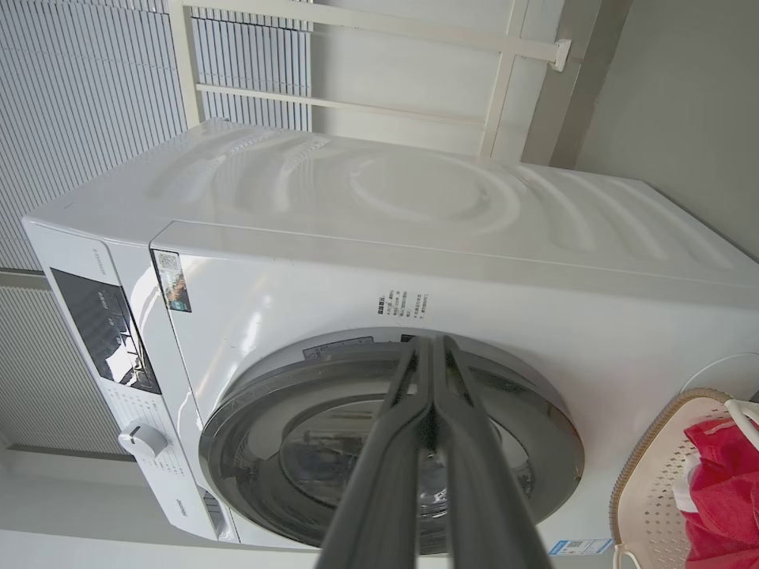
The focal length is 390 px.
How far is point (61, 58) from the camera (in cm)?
105.3
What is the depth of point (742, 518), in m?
0.385
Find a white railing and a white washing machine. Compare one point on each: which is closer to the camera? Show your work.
White railing: pixel (506, 42), depth ≈ 99.6 cm
White washing machine: pixel (271, 250), depth ≈ 37.0 cm
Comparison: 37.0 < 99.6
Closer to the camera: white washing machine
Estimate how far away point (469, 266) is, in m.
0.385
